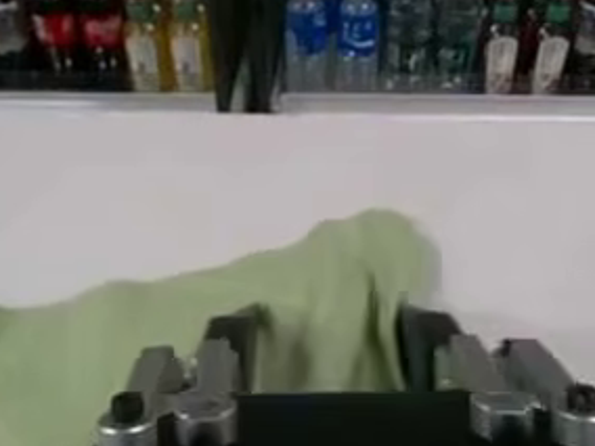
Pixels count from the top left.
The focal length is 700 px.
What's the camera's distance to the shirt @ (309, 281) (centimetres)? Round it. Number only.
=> 26
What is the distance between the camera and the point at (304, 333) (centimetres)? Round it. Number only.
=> 24
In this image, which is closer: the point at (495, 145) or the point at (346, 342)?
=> point at (346, 342)
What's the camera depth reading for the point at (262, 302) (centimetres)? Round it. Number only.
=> 25
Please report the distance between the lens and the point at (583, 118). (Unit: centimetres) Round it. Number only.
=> 106
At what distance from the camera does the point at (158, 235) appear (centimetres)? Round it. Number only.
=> 28
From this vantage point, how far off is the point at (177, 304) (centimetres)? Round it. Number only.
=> 25
